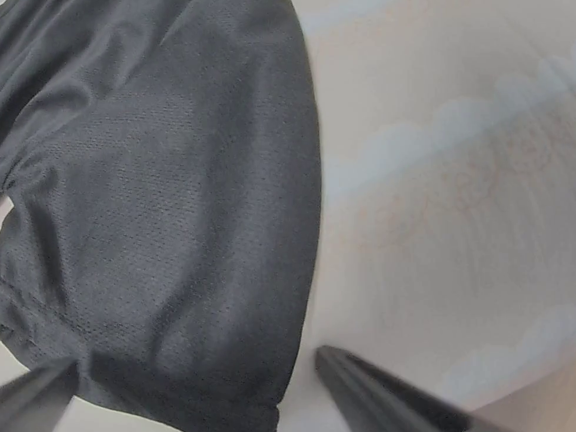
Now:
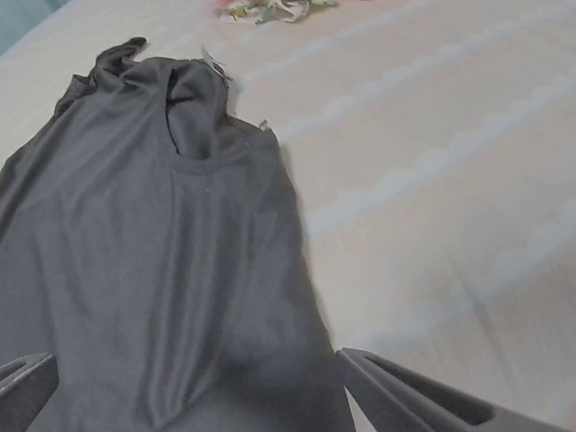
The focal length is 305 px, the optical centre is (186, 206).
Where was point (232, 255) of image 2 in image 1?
[237, 30]
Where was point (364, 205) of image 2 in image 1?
out of view
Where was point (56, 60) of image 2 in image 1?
out of view
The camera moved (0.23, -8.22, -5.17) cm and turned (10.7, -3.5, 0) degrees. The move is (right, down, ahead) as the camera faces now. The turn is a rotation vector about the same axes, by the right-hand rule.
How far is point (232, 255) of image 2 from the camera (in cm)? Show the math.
In image 1: (237, 30)
Lens distortion: too large to triangulate
Estimated depth ≈ 18.2 cm
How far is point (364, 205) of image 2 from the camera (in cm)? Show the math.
In image 1: out of view, so can't triangulate
Estimated depth ≈ 16.6 cm
